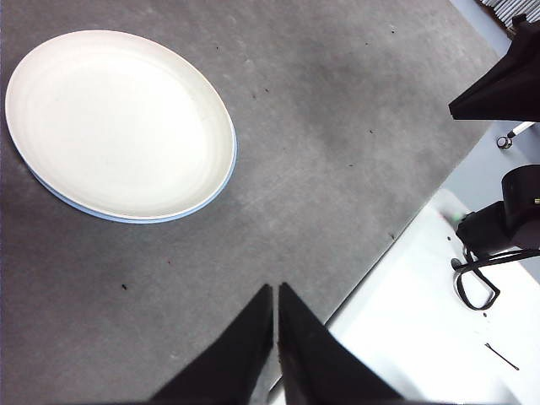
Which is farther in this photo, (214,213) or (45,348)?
(214,213)

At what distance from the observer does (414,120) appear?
2.073 feet

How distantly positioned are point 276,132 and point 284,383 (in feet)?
1.316

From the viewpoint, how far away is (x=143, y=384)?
0.308 metres

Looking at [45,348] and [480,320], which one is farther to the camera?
[480,320]

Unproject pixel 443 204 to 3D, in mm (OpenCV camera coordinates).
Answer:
(249, 2, 573)

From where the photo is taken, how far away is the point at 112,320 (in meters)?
0.317

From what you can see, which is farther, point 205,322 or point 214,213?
point 214,213

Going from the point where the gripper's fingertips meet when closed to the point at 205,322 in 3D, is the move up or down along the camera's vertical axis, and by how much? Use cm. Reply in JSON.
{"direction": "down", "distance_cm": 7.9}

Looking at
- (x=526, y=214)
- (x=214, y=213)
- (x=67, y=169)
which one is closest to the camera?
(x=67, y=169)

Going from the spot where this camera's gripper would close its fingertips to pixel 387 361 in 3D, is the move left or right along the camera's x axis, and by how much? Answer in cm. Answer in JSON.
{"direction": "right", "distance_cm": 11.9}

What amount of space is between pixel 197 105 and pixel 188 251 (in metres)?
0.172

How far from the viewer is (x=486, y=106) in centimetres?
34.2

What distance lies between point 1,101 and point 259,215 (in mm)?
268

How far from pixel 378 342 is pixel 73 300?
30.4cm

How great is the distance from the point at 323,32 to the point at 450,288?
0.434m

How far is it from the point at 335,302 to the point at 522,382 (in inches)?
11.12

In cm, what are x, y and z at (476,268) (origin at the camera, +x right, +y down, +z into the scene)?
(27.8, 9.2, 53.6)

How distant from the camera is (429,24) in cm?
80.2

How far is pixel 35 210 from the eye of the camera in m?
0.326

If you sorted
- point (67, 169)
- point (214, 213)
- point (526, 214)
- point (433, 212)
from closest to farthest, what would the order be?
point (67, 169)
point (214, 213)
point (526, 214)
point (433, 212)

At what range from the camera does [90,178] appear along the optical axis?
1.156ft

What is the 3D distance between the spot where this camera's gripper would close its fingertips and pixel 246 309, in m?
0.022

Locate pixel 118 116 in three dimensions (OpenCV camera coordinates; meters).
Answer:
(-0.160, -0.088, 0.390)

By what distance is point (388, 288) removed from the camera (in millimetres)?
457

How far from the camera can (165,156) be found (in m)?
0.396

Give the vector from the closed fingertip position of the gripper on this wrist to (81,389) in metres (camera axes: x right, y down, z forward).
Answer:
(-0.147, 0.110, 0.165)
